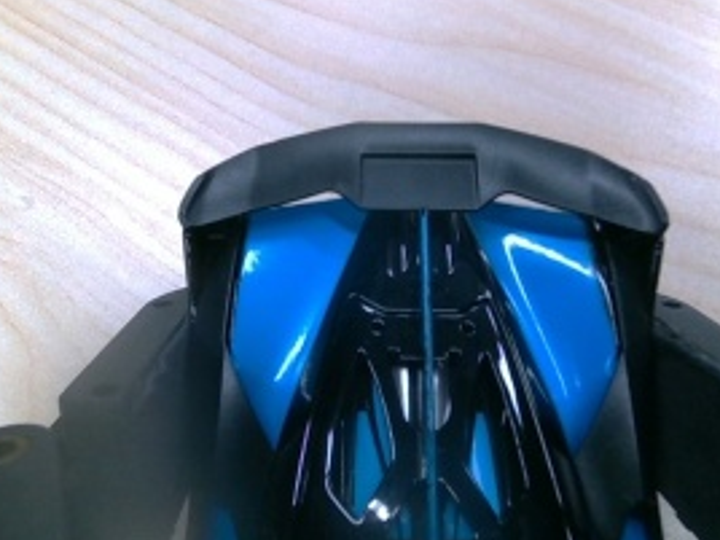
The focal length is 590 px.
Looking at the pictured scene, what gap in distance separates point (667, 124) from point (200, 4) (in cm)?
11.3

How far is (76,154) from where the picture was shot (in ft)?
0.424

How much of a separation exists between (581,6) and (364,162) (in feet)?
0.329

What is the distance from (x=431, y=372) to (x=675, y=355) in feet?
0.104

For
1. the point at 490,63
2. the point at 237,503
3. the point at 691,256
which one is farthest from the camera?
the point at 490,63

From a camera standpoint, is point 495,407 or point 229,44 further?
point 229,44

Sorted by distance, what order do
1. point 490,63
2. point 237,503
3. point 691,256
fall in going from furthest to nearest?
point 490,63 > point 691,256 > point 237,503

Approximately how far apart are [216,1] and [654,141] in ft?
0.353

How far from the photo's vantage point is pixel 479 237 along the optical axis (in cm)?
7.1

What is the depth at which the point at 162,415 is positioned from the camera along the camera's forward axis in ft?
0.227

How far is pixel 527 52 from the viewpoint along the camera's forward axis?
0.136 m

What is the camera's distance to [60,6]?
14.7cm

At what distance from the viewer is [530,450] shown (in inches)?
2.68

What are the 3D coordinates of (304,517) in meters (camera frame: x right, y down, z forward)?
(-0.007, 0.029, 0.068)

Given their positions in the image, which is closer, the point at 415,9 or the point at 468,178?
the point at 468,178

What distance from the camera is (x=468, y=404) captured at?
7.0cm

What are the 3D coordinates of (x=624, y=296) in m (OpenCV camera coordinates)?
(0.032, 0.003, 0.071)

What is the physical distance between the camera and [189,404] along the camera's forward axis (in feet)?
0.243

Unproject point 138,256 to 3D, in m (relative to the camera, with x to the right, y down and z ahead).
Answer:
(-0.045, -0.003, 0.119)

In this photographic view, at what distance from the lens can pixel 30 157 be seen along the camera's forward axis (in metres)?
0.129

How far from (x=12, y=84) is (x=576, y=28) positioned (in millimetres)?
133

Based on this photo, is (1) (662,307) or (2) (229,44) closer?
(1) (662,307)
